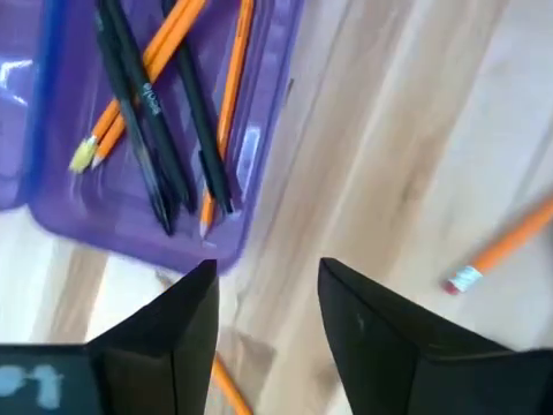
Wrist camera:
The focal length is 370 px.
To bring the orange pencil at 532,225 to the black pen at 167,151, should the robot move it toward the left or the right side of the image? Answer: left
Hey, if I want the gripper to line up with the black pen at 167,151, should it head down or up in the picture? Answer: up
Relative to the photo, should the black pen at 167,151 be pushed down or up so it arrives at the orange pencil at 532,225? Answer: down
